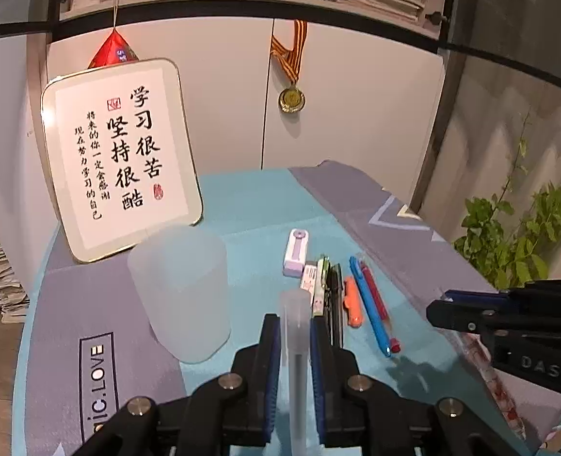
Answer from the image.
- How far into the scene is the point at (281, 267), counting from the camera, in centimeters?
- 34.7 cm
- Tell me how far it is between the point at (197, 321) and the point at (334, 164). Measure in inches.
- 20.3 in
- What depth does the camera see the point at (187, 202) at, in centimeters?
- 38.8 cm
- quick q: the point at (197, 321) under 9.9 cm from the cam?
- no
